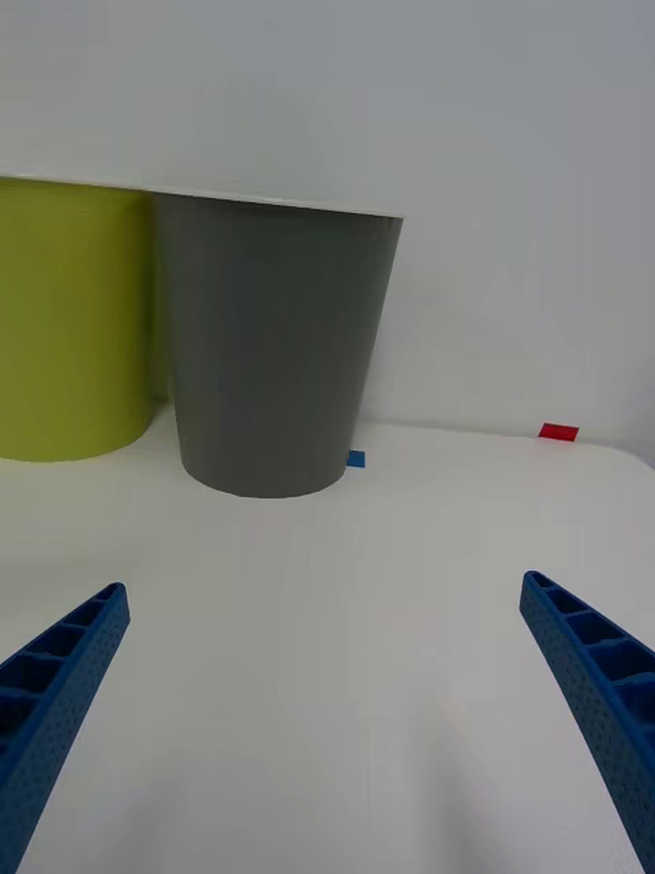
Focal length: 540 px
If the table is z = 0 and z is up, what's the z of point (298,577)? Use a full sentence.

Measured up from the table, point (298,577) is at 0.0 cm.

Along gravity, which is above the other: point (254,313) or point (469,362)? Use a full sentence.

The one that's higher is point (254,313).

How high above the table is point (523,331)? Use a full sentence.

Point (523,331) is 12.5 cm above the table.

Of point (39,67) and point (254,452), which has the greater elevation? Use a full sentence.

The one that's higher is point (39,67).

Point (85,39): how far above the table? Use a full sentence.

Point (85,39) is 34.9 cm above the table.

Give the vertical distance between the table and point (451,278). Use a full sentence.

Measured up from the table, point (451,278) is at 17.4 cm.

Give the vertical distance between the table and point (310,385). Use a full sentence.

Point (310,385) is 10.2 cm above the table.

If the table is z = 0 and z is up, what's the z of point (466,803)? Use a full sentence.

Relative to the table, the height of point (466,803) is 0.0 cm.

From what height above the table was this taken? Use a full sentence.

The camera is 22.6 cm above the table.

